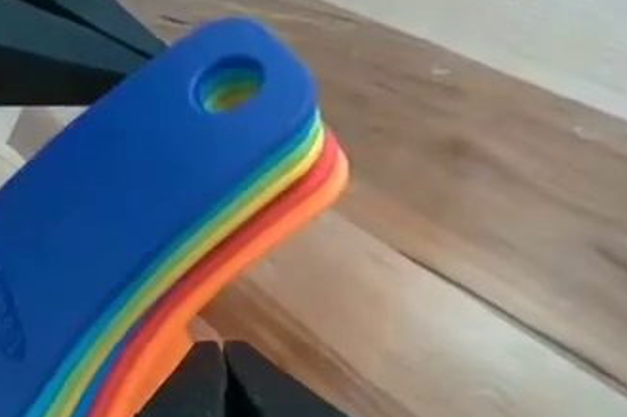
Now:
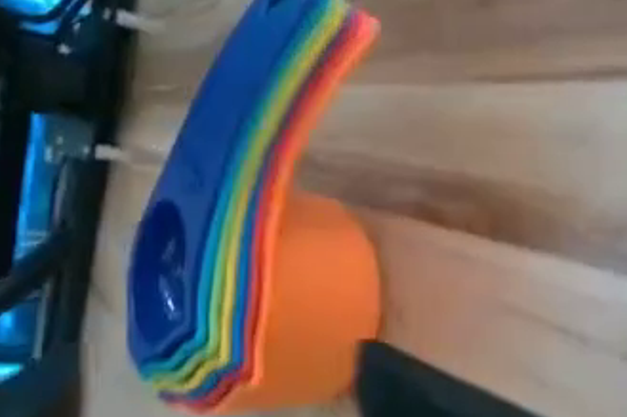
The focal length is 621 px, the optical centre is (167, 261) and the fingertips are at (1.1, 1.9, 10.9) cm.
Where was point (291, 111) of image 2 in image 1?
[193, 270]
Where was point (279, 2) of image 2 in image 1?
[227, 90]
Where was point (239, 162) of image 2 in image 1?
[93, 331]
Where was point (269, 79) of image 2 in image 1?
[194, 225]
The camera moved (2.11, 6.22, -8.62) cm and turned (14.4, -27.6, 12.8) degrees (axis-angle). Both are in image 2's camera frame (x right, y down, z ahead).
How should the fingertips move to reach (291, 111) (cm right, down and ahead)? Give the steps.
Same point in image 1: (193, 270)
Lens distortion: small
Without the rotation = (193, 270) rotated by (-14.4, 27.6, -12.8) degrees = (554, 400)
Parallax in y = 400 − 111 = 289 px
Pixels from centre = 400 − 261 = 139 px
Depth = (focal length × move down − pixels from centre × move ahead) ÷ parallax = (621 × 6.22 − 139 × (-8.62)) ÷ 289 = (3862.62 − (-1198.18)) ÷ 289 = 5060.8 ÷ 289 = 17.5 cm
Right of the camera = (x − centre x) × depth ÷ focal length = (291 − 167) × 17.5 ÷ 621 = 3.5 cm
Down from the camera = (y − centre y) × depth ÷ focal length = (111 − 261) × 17.5 ÷ 621 = -4.2 cm
From the fingertips = (right, down, depth) − fingertips = (3.5, -4.2, 17.5) − (1.1, 1.9, 10.9) = (2.4, -6.1, 6.6) cm
Between the fingers? no
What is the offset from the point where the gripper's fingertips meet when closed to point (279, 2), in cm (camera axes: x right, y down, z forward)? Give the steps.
Same point in image 1: (227, 90)
Lens distortion: small
Without the rotation = (227, 90) rotated by (-14.4, 27.6, -12.8) degrees = (530, 191)
Parallax in x = 530 − 279 = 251 px
Pixels from centre = 530 − 167 = 363 px
Depth = (focal length × move right − pixels from centre × move ahead) ÷ parallax = (621 × 2.11 − 363 × (-8.62)) ÷ 251 = (1310.31 − (-3129.06)) ÷ 251 = 4439.37 ÷ 251 = 17.7 cm
Right of the camera = (x − centre x) × depth ÷ focal length = (279 − 167) × 17.7 ÷ 621 = 3.2 cm
Down from the camera = (y − centre y) × depth ÷ focal length = (2 − 261) × 17.7 ÷ 621 = -7.4 cm
From the fingertips = (right, down, depth) − fingertips = (3.2, -7.4, 17.7) − (1.1, 1.9, 10.9) = (2.1, -9.3, 6.8) cm
Between the fingers? no
